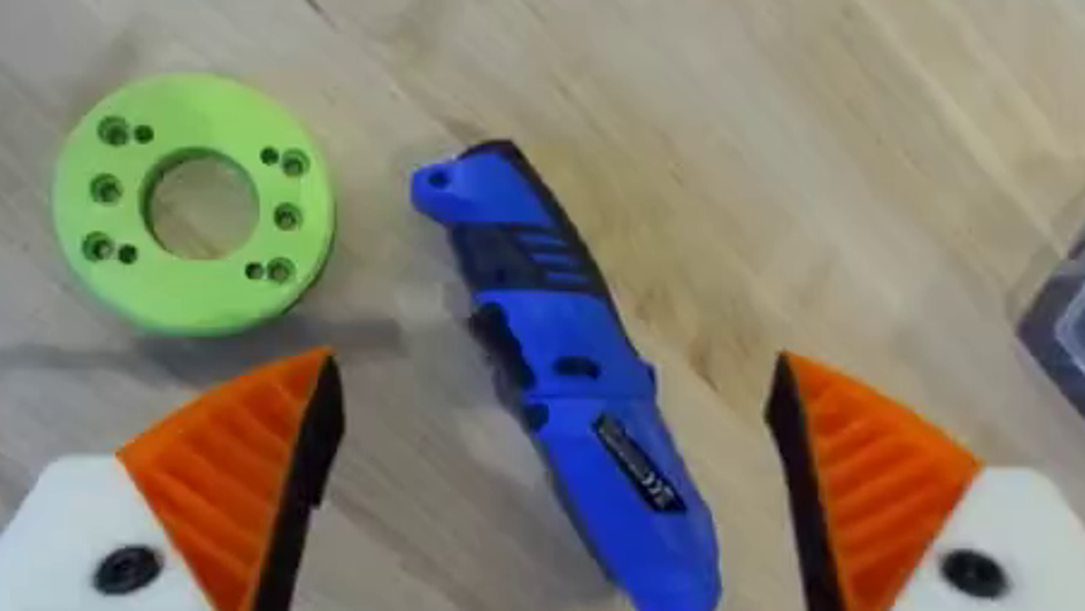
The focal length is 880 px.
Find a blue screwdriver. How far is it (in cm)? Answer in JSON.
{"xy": [578, 429], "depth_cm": 31.3}
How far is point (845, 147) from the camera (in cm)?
40.8
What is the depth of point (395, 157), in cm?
33.8
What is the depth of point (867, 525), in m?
0.157
